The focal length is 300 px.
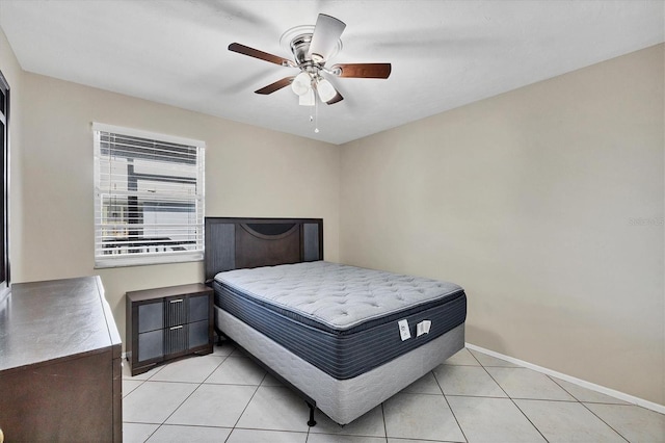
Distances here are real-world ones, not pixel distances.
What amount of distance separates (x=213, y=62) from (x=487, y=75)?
2.21m

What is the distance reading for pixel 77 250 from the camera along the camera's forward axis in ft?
8.63

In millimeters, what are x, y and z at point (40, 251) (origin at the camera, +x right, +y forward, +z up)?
(-2407, 2469, -244)

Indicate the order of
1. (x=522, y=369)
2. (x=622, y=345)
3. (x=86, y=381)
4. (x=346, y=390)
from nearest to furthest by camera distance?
(x=86, y=381)
(x=346, y=390)
(x=622, y=345)
(x=522, y=369)

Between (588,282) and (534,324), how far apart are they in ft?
1.89

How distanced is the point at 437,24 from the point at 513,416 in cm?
258

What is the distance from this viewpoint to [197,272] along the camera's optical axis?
3.31 metres

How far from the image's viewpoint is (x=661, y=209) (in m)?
2.05

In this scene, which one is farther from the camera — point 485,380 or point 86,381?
point 485,380

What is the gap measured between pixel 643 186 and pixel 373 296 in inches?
81.2

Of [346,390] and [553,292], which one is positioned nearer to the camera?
[346,390]

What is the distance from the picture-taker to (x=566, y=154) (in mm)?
2455

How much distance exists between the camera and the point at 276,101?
3.02 metres

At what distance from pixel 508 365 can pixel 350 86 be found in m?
2.89

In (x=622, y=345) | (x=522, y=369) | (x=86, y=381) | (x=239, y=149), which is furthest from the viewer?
(x=239, y=149)

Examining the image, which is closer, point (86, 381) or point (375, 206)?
point (86, 381)

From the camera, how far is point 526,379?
8.18 feet

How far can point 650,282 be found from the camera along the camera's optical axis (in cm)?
209

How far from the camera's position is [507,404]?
2.14 meters

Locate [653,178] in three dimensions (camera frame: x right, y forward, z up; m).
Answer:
(2.23, 2.08, 0.30)

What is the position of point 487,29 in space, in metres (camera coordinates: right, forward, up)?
(0.99, 1.90, 1.22)

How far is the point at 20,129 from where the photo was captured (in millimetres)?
2316

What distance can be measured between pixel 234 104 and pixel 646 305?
382cm
